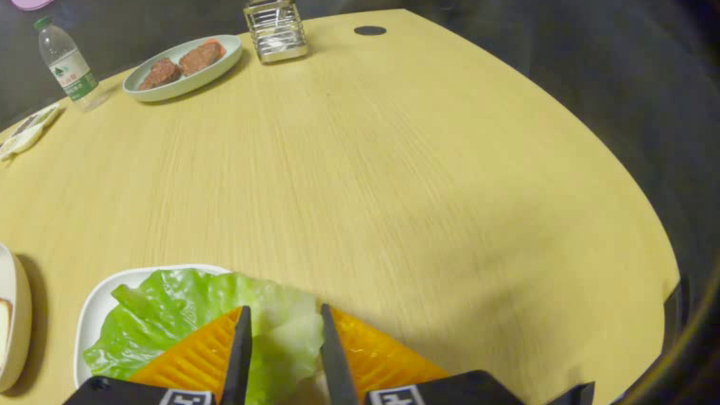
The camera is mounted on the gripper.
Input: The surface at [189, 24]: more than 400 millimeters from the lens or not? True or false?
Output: True
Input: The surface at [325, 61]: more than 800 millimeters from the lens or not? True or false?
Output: False
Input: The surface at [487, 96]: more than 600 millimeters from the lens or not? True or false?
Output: False
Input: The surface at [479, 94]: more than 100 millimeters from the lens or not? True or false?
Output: True
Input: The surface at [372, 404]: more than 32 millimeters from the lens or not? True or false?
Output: True
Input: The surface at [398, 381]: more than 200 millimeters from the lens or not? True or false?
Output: False
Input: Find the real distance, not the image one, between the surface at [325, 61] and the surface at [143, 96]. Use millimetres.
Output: 280
